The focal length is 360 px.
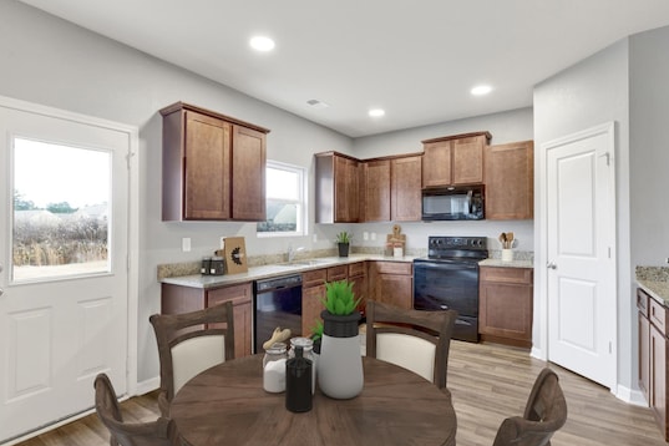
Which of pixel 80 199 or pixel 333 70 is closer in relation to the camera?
pixel 80 199

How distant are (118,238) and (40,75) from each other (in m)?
1.21

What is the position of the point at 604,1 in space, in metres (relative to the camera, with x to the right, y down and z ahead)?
(1.78, -1.46, 2.38)

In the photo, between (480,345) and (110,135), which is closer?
(110,135)

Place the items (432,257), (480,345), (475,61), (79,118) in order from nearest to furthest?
(79,118), (475,61), (480,345), (432,257)

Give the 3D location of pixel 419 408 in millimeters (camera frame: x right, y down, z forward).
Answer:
(279, 610, 1189)

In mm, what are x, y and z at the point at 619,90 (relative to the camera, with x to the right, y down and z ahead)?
(2275, -1057, 2881)

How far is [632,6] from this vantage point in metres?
2.44

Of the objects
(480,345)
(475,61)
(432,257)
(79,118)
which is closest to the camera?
(79,118)

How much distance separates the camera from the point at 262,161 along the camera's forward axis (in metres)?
3.72

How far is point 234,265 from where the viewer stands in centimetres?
350

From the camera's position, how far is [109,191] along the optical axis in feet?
9.15

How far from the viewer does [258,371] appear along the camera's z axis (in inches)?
58.6

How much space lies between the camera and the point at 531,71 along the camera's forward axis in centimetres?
343

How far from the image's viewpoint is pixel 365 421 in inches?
43.2

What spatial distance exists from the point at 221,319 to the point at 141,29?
2225 mm

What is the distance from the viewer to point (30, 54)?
239 centimetres

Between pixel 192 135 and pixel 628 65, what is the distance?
352 centimetres

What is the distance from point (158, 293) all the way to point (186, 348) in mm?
1540

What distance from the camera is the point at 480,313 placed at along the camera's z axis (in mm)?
4150

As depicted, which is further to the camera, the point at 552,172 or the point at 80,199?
the point at 552,172

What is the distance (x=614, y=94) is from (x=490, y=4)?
4.61 feet

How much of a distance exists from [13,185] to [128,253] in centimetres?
85
